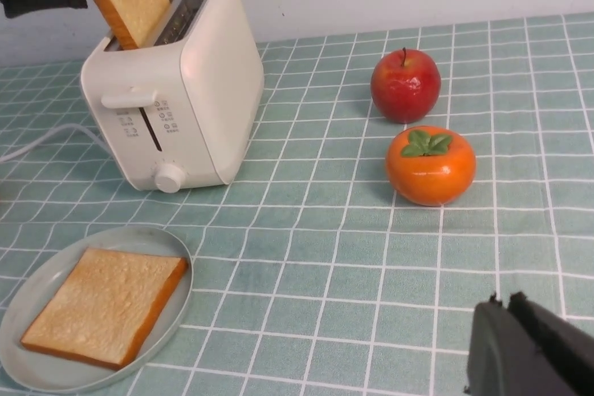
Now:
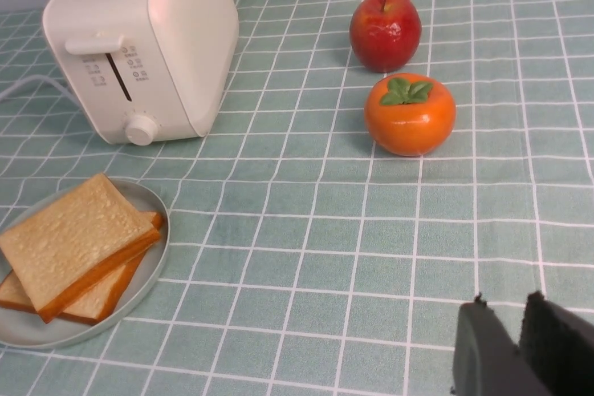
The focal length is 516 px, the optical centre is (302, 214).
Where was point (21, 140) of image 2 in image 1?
[53, 185]
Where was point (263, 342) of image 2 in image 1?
[284, 392]
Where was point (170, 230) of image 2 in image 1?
[193, 276]
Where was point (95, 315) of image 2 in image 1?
[119, 360]
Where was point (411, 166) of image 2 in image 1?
[432, 215]
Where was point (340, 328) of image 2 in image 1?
[361, 379]
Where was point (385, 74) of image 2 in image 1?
[405, 125]
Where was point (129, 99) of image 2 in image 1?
[159, 149]
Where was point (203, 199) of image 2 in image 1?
[227, 246]
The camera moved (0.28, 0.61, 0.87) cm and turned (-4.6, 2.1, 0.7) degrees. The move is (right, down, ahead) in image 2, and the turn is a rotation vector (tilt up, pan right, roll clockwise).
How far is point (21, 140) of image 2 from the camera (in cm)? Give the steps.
Same point in image 1: (53, 185)
Lens distortion: small
Corrected for the turn = (53, 185) rotated by (4.6, -2.1, -0.7) degrees = (27, 145)
Disparity in x = 27 - 21 = 6 px, too small to triangulate
Estimated depth ≈ 65.0 cm
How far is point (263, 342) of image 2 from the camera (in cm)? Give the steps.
Same point in image 1: (284, 392)
Lens distortion: small
Corrected for the turn = (284, 392) rotated by (4.6, -2.1, -0.7) degrees = (268, 347)
Disparity in x = 268 - 263 = 5 px, too small to triangulate
Estimated depth ≈ 40.1 cm
